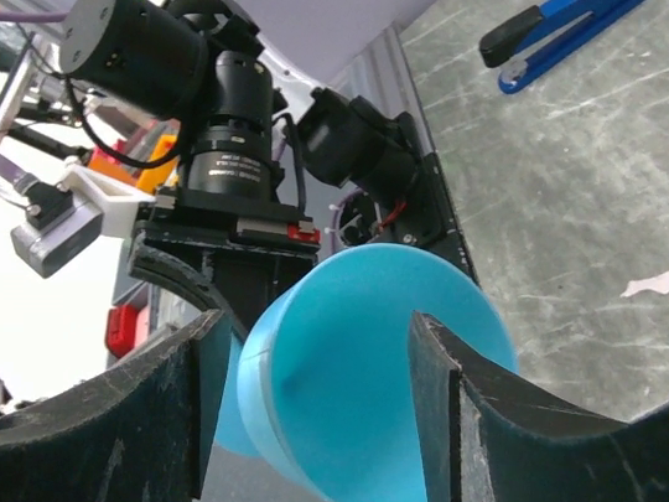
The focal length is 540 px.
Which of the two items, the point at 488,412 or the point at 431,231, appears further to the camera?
the point at 431,231

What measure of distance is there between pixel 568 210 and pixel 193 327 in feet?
1.317

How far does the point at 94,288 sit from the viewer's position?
117.91 inches

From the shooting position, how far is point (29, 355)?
8.496ft

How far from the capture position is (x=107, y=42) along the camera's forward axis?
268 millimetres

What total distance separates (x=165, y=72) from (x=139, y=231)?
8.8 centimetres

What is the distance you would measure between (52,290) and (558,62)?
288.3 cm

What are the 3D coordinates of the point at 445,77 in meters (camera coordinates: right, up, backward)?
(0.133, 0.207, -0.640)

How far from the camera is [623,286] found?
38.9 centimetres

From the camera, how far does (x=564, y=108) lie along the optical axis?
49.3cm

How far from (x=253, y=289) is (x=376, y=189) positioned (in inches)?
11.91

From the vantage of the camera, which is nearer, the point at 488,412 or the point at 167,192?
the point at 488,412

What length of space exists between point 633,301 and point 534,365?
0.086m

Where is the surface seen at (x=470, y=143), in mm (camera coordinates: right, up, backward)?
(143, 114, -564)

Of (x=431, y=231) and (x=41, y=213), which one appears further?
(x=431, y=231)

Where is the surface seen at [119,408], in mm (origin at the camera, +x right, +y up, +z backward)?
(-31, -23, -78)

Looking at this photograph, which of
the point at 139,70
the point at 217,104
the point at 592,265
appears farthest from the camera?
the point at 592,265

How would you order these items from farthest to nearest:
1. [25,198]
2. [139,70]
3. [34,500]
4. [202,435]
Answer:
[139,70]
[25,198]
[202,435]
[34,500]

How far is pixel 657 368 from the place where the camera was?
13.84 inches

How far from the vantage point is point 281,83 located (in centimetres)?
51.4

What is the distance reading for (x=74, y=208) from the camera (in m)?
0.274

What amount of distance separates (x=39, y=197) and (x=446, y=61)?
20.50 inches

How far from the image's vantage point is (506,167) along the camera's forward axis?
516mm
